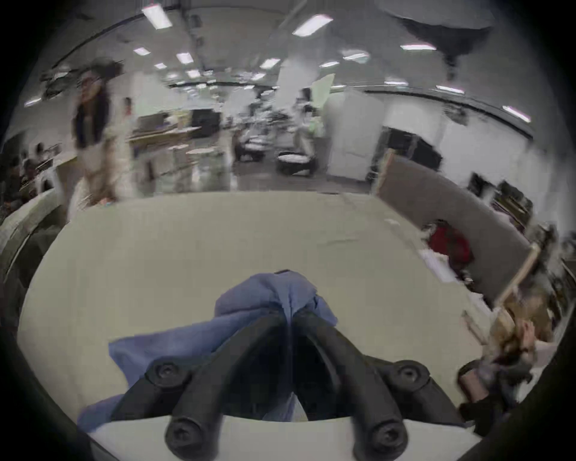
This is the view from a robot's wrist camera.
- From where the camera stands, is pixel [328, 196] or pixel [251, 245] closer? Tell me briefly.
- pixel [251, 245]
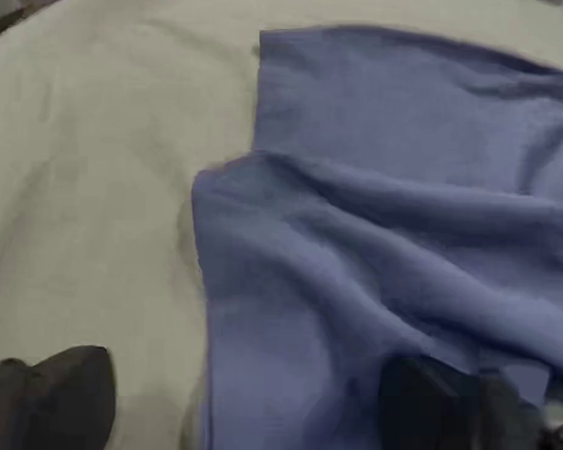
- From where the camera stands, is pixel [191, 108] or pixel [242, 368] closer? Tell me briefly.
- pixel [242, 368]
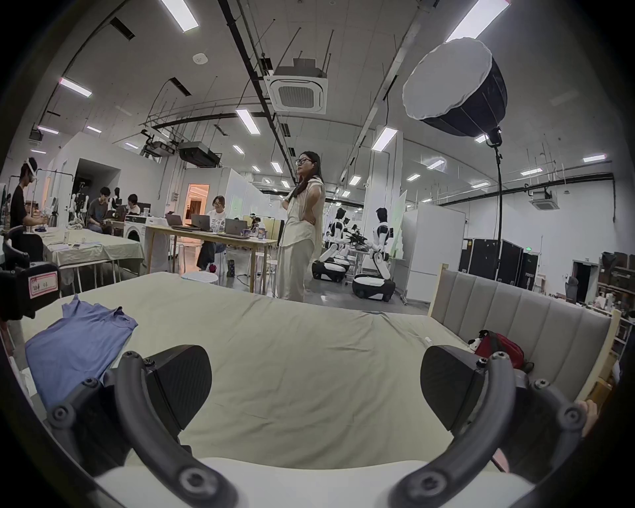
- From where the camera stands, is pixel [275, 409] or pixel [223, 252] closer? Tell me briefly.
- pixel [275, 409]
